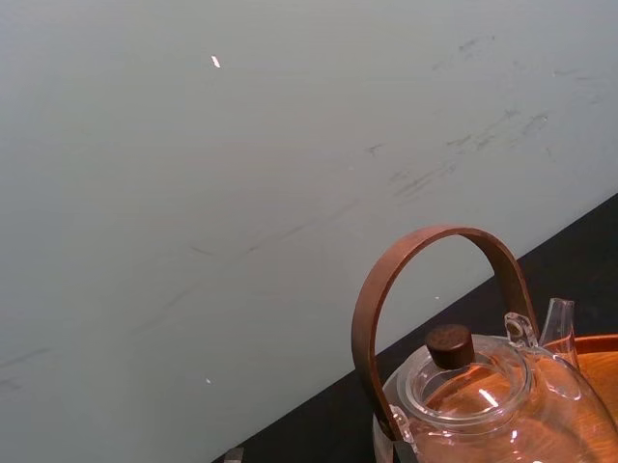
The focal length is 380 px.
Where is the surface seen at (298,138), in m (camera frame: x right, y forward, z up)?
(-0.014, 0.395, 0.096)

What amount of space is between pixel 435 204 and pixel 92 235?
0.368 m

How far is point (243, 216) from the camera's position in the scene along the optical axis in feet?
1.285

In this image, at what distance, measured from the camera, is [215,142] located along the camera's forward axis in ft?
1.227

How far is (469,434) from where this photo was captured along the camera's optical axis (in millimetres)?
179

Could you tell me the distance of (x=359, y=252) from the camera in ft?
1.422

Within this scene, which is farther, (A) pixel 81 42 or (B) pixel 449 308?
(B) pixel 449 308

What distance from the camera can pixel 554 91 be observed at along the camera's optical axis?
0.478m

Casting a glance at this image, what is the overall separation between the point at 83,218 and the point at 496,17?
1.612 feet

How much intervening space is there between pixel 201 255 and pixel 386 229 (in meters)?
0.206

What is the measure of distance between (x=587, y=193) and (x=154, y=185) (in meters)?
0.556

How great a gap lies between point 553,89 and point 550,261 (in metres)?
0.218

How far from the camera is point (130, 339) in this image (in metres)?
0.383

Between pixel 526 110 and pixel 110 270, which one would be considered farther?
pixel 526 110

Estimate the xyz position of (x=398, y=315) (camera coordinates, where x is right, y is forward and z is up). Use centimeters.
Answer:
(10.2, 45.6, -10.0)

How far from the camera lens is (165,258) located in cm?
37.8

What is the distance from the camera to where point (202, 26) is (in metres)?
0.353

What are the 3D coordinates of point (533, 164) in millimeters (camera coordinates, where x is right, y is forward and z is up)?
(284, 488, 86)

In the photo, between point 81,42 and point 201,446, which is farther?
point 201,446

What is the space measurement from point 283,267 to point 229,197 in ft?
0.307

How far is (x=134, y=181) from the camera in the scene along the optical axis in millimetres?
360
